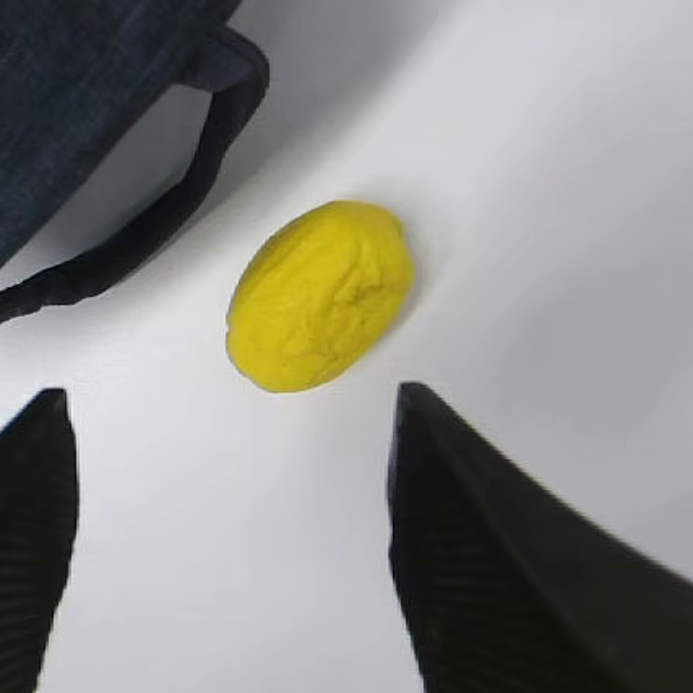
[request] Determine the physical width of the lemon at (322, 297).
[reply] 4.7 cm.
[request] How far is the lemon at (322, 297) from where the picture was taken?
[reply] 23.3 cm.
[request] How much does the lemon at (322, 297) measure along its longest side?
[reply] 7.0 cm.
